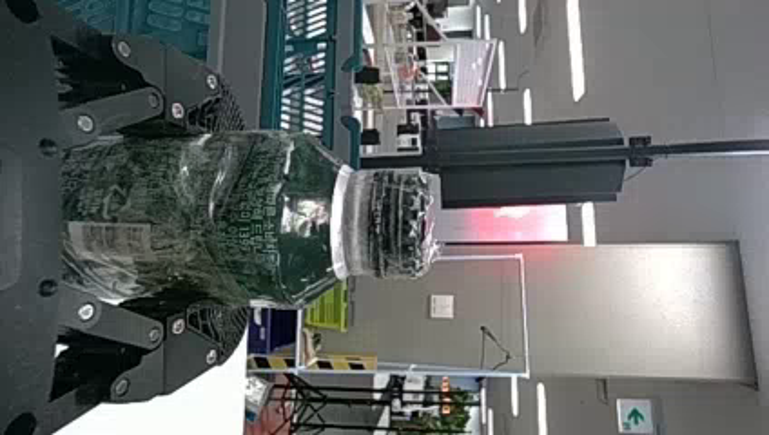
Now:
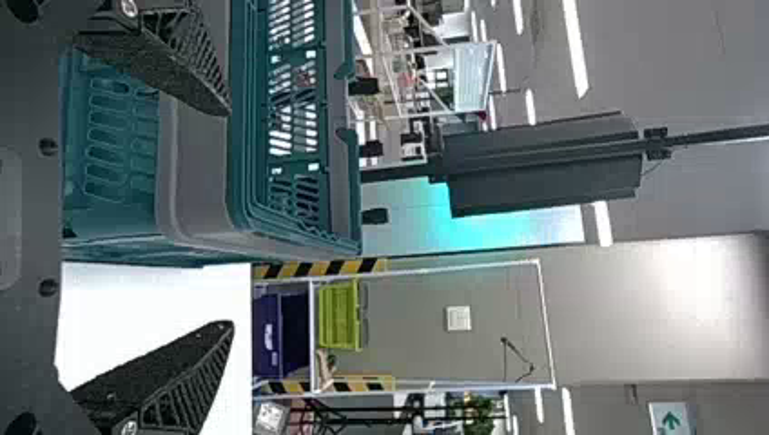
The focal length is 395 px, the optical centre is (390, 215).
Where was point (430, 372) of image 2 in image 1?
[412, 356]
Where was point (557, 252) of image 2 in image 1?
[540, 250]
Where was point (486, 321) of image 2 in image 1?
[468, 311]
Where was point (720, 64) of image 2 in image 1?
[711, 78]
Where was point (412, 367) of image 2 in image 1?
[395, 351]
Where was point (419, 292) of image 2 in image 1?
[406, 279]
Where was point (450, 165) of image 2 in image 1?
[444, 158]
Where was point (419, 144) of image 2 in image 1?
[416, 135]
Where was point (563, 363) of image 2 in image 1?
[538, 356]
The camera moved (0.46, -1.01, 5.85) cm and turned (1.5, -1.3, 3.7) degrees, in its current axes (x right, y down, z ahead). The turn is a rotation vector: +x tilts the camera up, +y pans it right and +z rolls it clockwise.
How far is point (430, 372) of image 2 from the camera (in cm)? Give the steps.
Same point in image 1: (412, 356)
Lens distortion: small
With the camera's turn undone = (412, 356) rotated by (-1.5, 1.3, -3.7) degrees = (431, 366)
Shift in y = 366 - 372 = -6 px, too small to triangulate
Depth ≈ 208.4 cm
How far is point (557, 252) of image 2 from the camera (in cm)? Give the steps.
Same point in image 1: (540, 250)
Lens distortion: small
With the camera's turn undone = (540, 250) rotated by (-1.5, 1.3, -3.7) degrees = (553, 251)
Shift in x = 553 - 557 = -4 px, too small to triangulate
Depth ≈ 206.6 cm
